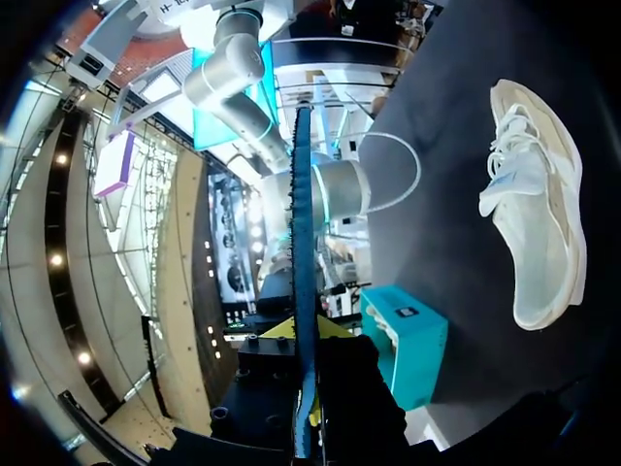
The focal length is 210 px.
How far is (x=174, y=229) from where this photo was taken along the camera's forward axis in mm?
4863

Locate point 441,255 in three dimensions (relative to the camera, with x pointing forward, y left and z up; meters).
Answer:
(0.411, -0.313, -0.042)

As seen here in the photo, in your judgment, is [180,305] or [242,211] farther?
[242,211]

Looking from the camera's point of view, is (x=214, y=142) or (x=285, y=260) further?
(x=214, y=142)

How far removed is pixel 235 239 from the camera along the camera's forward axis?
6.436 metres

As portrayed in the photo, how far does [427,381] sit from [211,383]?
715.0 centimetres

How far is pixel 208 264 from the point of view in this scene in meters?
6.117

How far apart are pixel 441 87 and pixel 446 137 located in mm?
113

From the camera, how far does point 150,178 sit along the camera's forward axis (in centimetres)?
404.0

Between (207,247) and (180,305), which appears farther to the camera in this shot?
(207,247)

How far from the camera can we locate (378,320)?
584 millimetres

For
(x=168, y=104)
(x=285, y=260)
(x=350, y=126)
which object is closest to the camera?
(x=285, y=260)

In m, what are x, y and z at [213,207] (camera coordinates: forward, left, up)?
(6.332, 3.165, 1.027)

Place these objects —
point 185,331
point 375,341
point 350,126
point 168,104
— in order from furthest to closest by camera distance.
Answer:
point 185,331 → point 350,126 → point 168,104 → point 375,341

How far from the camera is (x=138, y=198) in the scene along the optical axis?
3762mm

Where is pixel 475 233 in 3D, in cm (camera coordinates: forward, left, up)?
(28.5, -30.8, 0.8)

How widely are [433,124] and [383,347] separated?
0.806 meters

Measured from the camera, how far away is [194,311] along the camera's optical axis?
5164 millimetres

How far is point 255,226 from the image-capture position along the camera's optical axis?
6488mm

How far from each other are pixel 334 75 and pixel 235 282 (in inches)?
251.86

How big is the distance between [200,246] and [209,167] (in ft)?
8.908

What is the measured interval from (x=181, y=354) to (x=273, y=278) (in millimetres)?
6232

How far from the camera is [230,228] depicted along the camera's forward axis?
6410 millimetres
